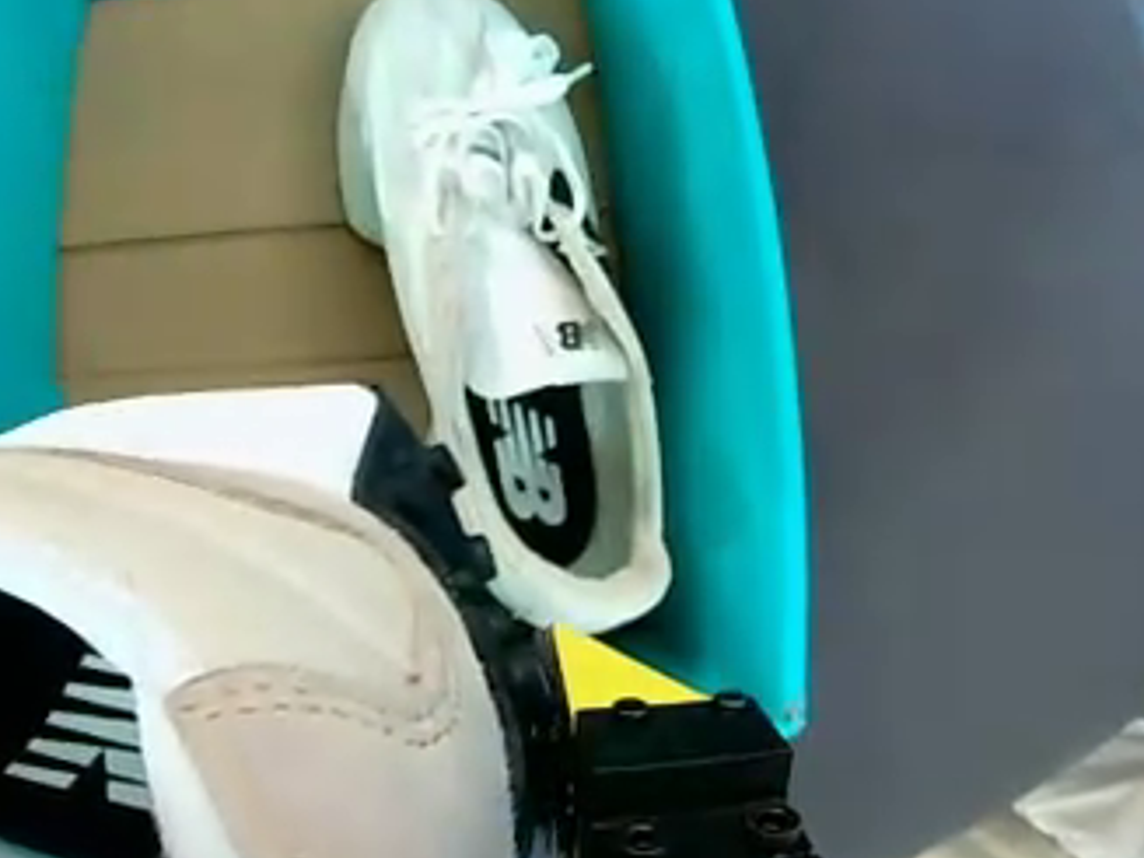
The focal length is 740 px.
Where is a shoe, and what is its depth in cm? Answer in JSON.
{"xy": [463, 145], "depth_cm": 26.8}
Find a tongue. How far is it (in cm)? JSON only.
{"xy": [533, 327], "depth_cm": 24.5}
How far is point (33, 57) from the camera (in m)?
0.281
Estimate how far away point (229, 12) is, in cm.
34.8
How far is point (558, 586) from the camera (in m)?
0.230
